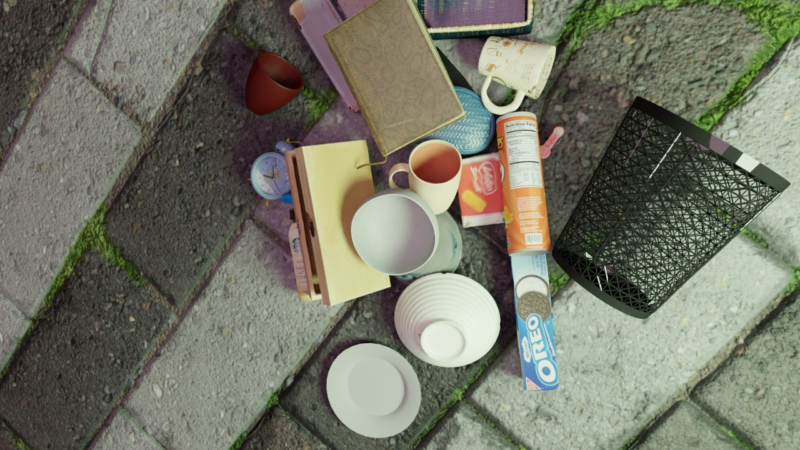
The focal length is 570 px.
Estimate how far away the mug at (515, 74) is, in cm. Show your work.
Edges: (500, 36), (500, 115)
Physical size ~ 11.9 cm
Apparent size = 115 - 36 = 79 px
Depth = focal length * physical size / apparent size = 570 * 11.9 / 79 = 85.9 cm
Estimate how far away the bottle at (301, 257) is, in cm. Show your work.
Edges: (292, 223), (316, 300)
Physical size ~ 14.2 cm
Apparent size = sqrt((316 - 292)**2 + (300 - 223)**2) = 81 px
Depth = focal length * physical size / apparent size = 570 * 14.2 / 81 = 99.9 cm
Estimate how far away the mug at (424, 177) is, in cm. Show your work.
Edges: (392, 167), (451, 203)
Physical size ~ 11.0 cm
Apparent size = sqrt((451 - 392)**2 + (203 - 167)**2) = 69 px
Depth = focal length * physical size / apparent size = 570 * 11.0 / 69 = 90.9 cm
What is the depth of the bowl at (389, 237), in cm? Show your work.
Edges: (351, 231), (439, 231)
Physical size ~ 13.6 cm
Apparent size = 439 - 351 = 88 px
Depth = focal length * physical size / apparent size = 570 * 13.6 / 88 = 88.1 cm
